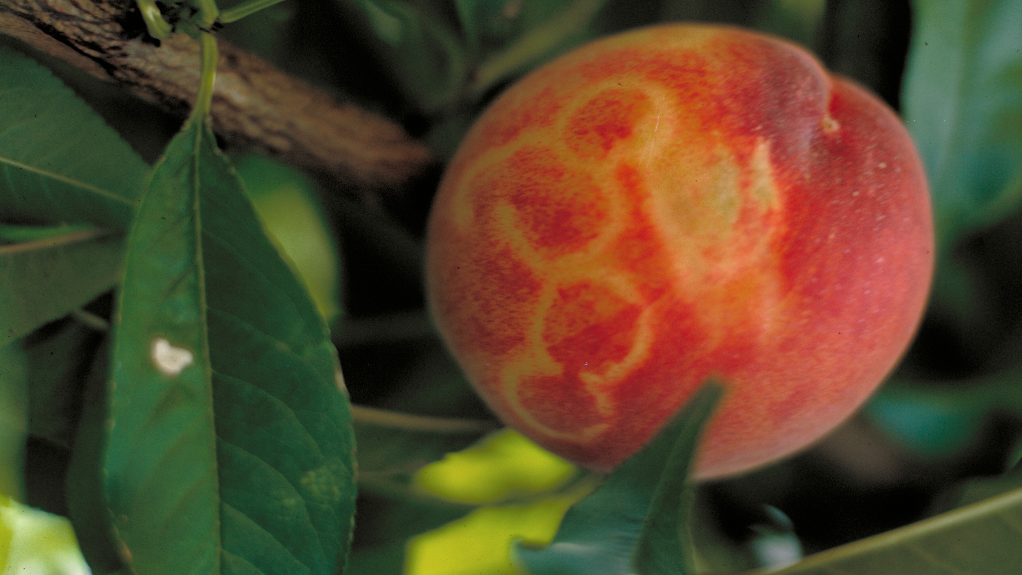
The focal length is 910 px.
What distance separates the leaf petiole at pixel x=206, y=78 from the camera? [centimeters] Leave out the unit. 12.4
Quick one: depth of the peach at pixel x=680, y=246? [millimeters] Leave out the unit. 124
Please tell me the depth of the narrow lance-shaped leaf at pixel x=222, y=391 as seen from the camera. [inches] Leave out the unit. 4.8
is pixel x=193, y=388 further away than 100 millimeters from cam Yes.
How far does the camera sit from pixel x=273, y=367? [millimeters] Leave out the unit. 124
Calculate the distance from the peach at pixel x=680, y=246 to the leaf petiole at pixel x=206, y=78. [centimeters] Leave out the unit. 6.9
